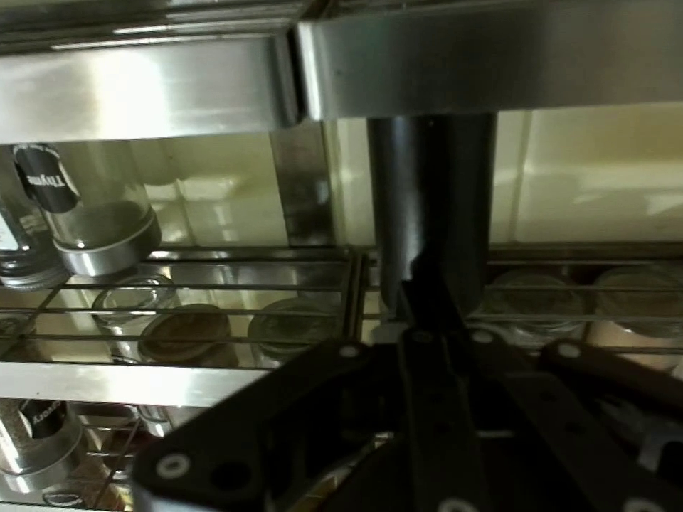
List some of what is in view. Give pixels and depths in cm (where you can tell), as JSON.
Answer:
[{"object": "black cylinder", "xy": [430, 193], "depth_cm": 15.3}, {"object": "shelf rail", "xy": [506, 60], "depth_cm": 12.7}, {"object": "clear jar", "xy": [94, 202]}]

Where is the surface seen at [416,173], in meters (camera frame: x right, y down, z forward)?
(0.021, -0.024, 0.150)

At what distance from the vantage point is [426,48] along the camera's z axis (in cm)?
12.7

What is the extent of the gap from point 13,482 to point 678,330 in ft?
1.08

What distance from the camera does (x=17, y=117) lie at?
0.15 meters

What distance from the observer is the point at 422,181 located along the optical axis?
0.496 feet

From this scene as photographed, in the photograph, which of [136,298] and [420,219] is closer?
[420,219]

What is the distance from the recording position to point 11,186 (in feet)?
0.69

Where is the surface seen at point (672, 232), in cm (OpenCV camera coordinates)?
(15.3, -1.1, 24.8)

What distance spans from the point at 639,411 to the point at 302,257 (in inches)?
7.23

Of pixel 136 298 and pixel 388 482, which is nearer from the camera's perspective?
pixel 388 482

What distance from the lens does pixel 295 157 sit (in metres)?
0.24

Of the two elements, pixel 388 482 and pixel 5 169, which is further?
pixel 5 169

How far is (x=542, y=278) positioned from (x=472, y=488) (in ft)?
0.64

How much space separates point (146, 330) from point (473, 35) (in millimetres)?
184

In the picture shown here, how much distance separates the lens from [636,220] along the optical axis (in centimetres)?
24.5

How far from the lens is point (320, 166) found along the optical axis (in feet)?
0.80

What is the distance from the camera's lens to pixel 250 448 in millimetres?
90
